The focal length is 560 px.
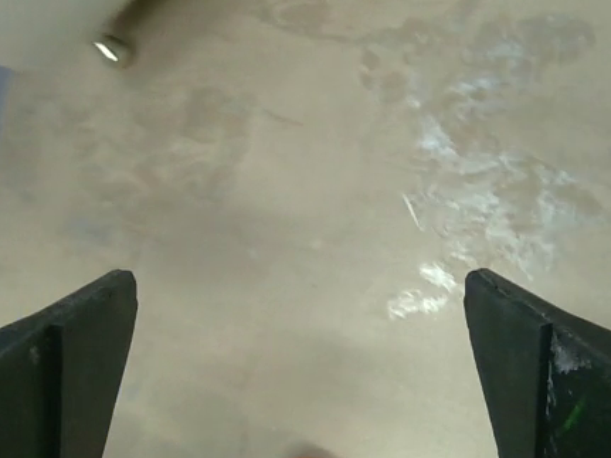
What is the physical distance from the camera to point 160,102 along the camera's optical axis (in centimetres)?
44.8

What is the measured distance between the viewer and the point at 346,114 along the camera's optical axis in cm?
33.7

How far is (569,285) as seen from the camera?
0.25 metres

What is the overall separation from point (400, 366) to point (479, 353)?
0.534ft

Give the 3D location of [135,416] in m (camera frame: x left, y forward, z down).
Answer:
(0.128, 0.417, 0.140)

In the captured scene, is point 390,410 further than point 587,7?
Yes

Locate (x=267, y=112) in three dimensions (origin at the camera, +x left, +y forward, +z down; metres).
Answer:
(0.026, 0.377, -0.079)

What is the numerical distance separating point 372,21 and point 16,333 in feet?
0.96

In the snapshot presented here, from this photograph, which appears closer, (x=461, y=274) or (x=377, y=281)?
(x=461, y=274)

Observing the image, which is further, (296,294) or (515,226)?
(296,294)

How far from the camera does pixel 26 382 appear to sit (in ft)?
0.30

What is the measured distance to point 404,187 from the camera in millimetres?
308

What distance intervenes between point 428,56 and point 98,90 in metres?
0.33

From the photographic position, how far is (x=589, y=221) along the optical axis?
0.820 ft

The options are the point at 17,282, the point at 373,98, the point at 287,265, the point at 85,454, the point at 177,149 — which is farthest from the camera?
the point at 17,282

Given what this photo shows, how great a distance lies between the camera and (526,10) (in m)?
0.28

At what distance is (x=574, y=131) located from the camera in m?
0.26

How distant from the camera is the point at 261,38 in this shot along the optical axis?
390 millimetres

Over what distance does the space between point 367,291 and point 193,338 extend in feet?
0.47

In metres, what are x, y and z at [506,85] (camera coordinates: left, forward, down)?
(-0.102, 0.281, -0.073)

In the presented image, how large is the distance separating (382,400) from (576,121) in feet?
0.56

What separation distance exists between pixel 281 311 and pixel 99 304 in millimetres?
229

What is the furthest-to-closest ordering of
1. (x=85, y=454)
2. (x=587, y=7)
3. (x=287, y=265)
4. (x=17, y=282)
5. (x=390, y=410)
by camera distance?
(x=17, y=282) → (x=287, y=265) → (x=390, y=410) → (x=587, y=7) → (x=85, y=454)
